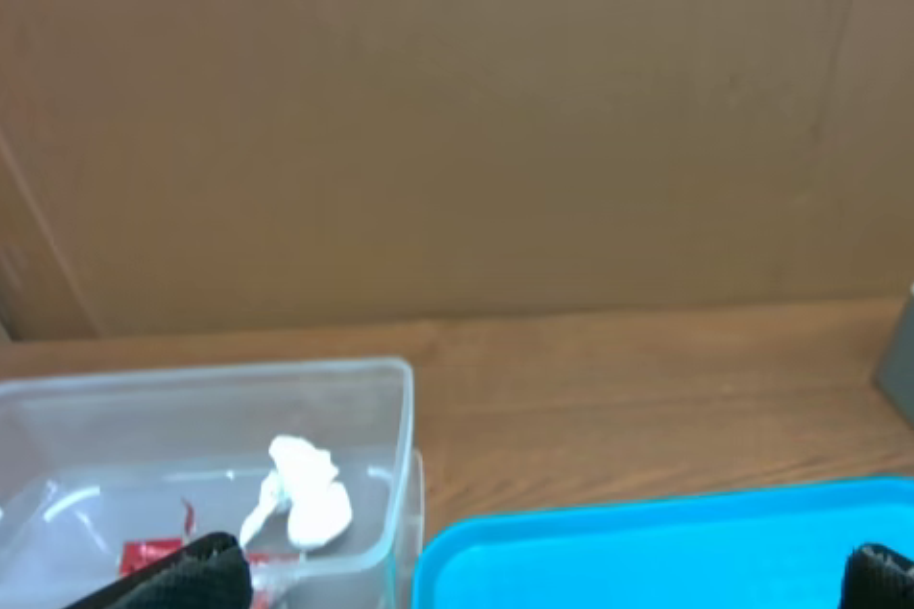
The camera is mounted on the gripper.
Would the tray located at (671, 594) remain out ahead of the end effector after it moves 100 millimetres forward?

Yes.

sideways + vertical offset from gripper axis to the tray located at (671, 594)
In millimeters, please.

Right by 85 millimetres and down by 265 millimetres.

